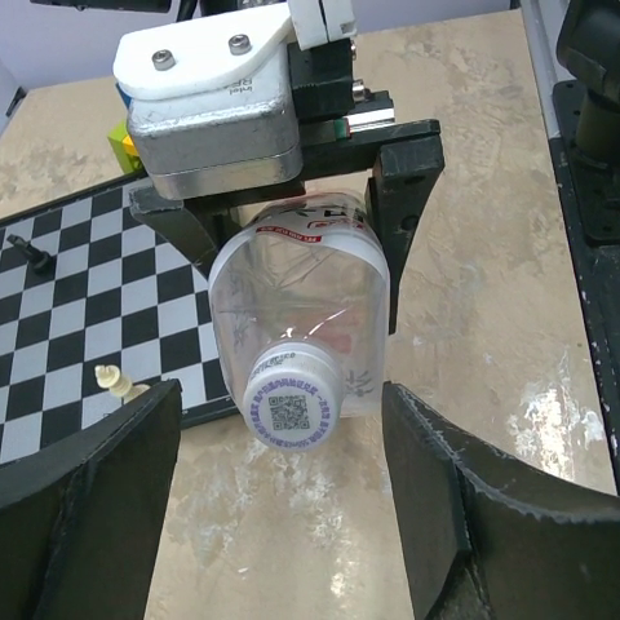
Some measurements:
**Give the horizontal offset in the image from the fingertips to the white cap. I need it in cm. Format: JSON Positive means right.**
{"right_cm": 0.4}

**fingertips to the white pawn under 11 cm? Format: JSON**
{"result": false}

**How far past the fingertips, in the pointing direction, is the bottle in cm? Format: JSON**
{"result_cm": 5.4}

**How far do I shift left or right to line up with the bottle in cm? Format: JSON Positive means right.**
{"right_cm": 0.5}

